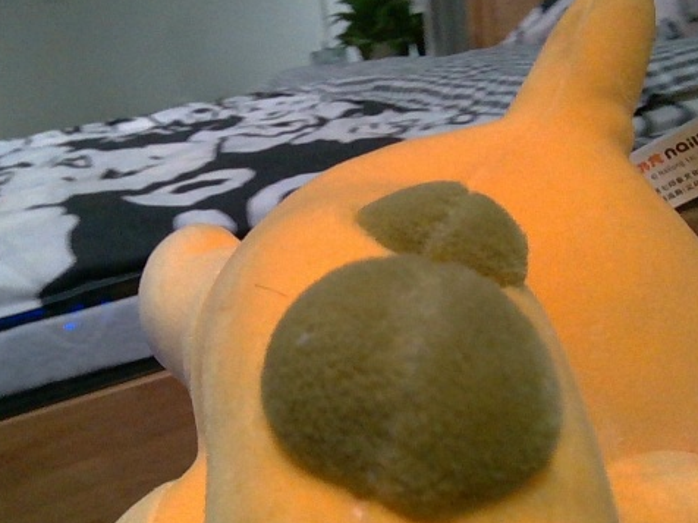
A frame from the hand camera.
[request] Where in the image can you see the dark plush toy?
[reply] The camera can't see the dark plush toy from here.
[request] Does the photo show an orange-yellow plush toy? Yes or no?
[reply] yes
